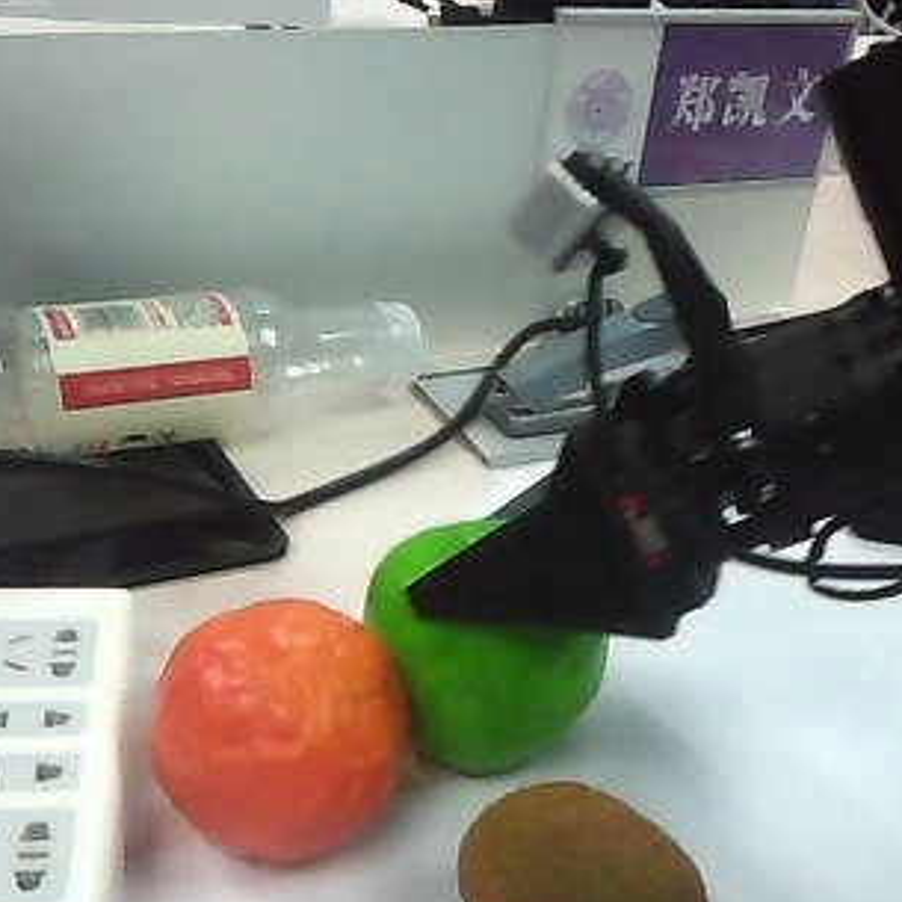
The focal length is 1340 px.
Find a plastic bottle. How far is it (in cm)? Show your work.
Position in the image: (93, 377)
Edge pixels: (197, 294), (208, 436)
Span in pixels = sqrt((208 - 197)**2 + (436 - 294)**2) = 142 px
Real span ~ 6.0 cm
Distance = focal length * real span / span in pixels = 1340 * 6.0 / 142 = 56.6 cm
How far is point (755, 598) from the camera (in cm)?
54.1
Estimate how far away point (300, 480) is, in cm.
58.6
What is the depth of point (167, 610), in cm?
49.9
